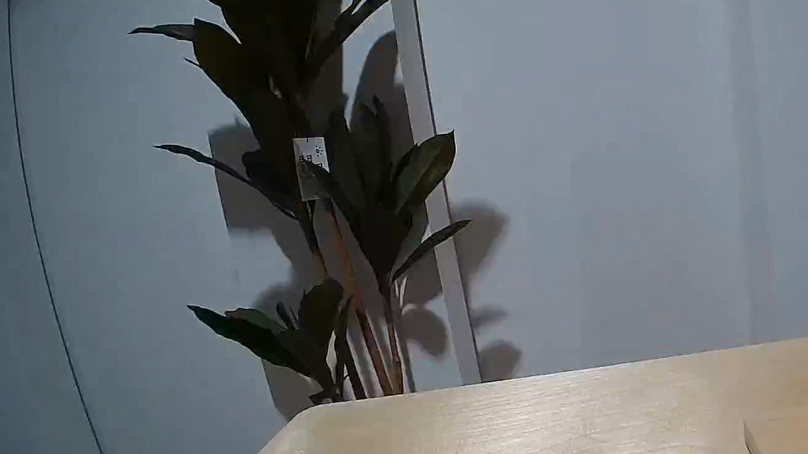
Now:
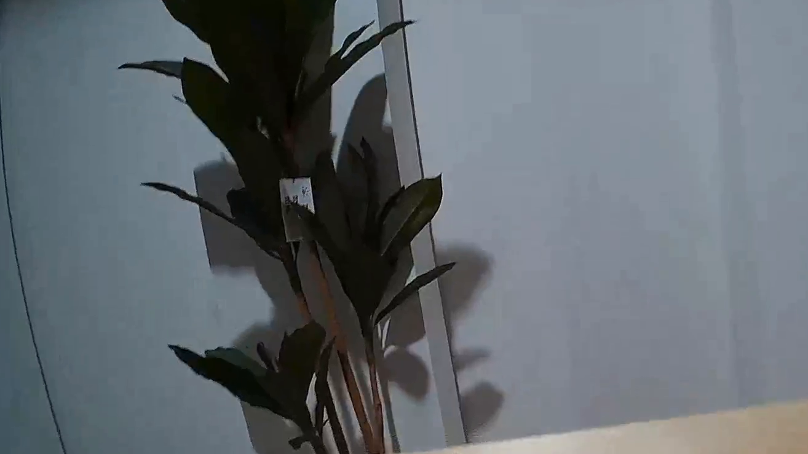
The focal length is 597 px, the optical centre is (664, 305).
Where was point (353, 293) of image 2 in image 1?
[369, 251]
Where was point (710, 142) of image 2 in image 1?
[724, 96]
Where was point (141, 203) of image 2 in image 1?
[157, 167]
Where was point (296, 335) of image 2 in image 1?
[314, 292]
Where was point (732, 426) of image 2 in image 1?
[744, 361]
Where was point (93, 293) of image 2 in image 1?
[111, 261]
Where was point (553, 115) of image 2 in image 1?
[564, 71]
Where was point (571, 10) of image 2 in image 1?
out of view
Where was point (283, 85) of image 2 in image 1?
[294, 45]
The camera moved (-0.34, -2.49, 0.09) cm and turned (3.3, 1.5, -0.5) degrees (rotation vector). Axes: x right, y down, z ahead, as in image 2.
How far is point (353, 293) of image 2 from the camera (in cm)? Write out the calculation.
Same point in image 1: (369, 251)
Lens distortion: too large to triangulate
Depth by eye ≈ 125.5 cm
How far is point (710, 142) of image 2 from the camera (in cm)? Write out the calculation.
Same point in image 1: (724, 96)
Lens distortion: small
With the camera's turn undone = (724, 96) rotated by (-3.3, -1.5, 0.5) degrees = (709, 135)
Parallax in y = 135 - 142 = -7 px, too small to triangulate
Depth by eye ≈ 159.0 cm
